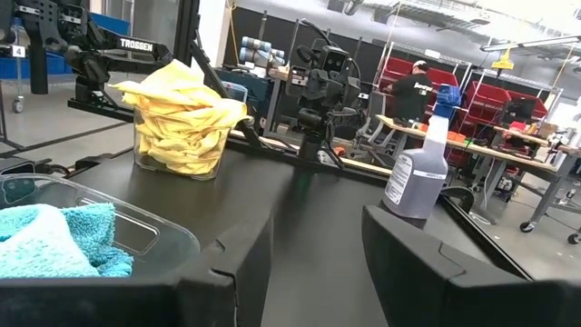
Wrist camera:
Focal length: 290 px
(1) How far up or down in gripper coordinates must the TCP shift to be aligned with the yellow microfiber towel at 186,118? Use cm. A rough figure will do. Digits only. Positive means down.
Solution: +4
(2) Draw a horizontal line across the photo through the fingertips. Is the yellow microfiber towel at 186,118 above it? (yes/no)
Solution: yes
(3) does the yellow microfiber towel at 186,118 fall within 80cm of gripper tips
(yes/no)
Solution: yes
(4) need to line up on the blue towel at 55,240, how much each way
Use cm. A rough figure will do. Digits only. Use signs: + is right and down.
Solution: (-11, +2)
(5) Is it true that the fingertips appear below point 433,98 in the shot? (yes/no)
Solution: yes
